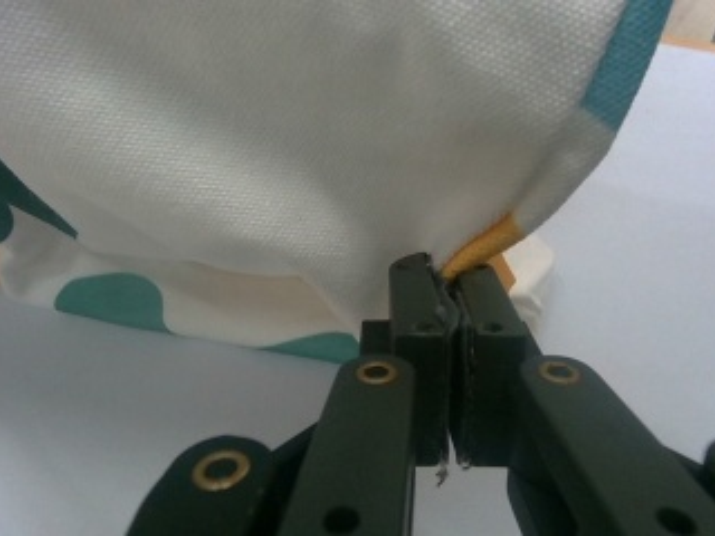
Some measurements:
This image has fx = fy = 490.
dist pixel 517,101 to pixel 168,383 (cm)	18.1
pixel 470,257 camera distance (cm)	10.6
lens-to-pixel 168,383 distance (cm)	20.7
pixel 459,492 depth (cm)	16.1
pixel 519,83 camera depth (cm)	7.8
